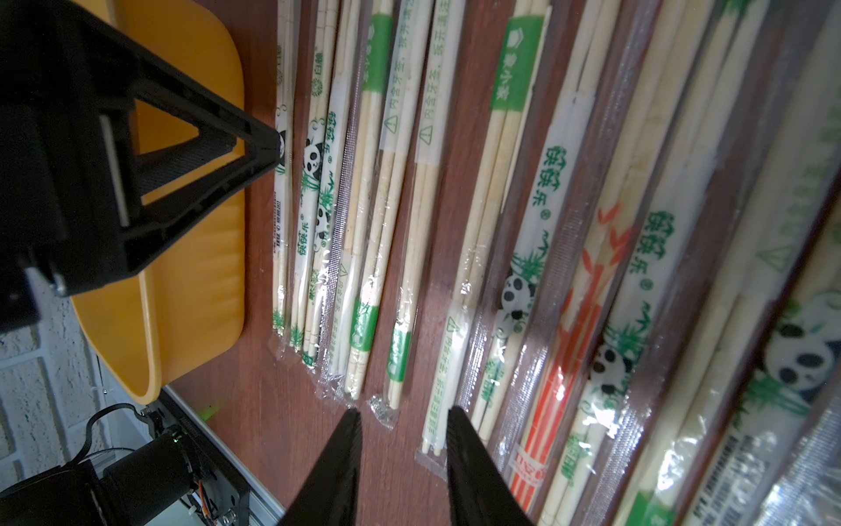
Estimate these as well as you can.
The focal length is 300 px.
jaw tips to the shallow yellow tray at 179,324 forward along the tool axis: 0.076 m
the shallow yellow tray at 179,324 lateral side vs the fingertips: left
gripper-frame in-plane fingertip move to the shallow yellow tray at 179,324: left 0.137 m and down 0.021 m
